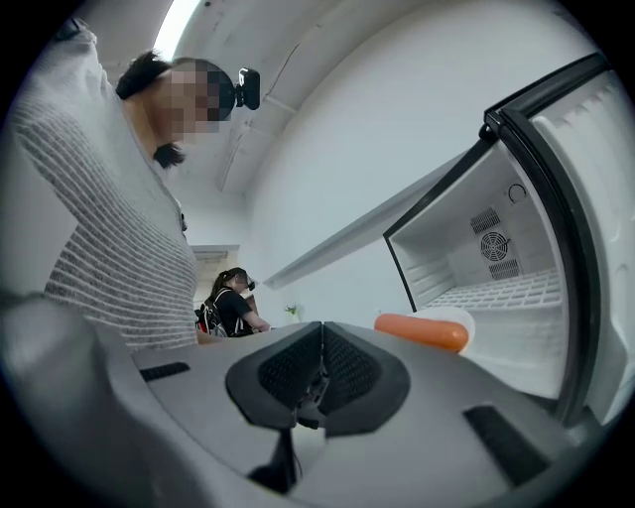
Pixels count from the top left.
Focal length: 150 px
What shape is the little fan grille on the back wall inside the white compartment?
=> Round
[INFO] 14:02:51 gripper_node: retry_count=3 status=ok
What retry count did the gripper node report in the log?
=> The gripper node reported a retry count of 3.
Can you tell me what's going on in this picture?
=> A fisheye view past a gripper's dark jaws shows a person in a grey ribbed sweater wearing a head-mounted device, an open mini fridge with an orange object in front of it, and another person in a dark top in the background.
Depth of the spot at <380, 280> from the viewer (cm)? Digits only.
=> 99.1
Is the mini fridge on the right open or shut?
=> It is open, with its inside in full view.
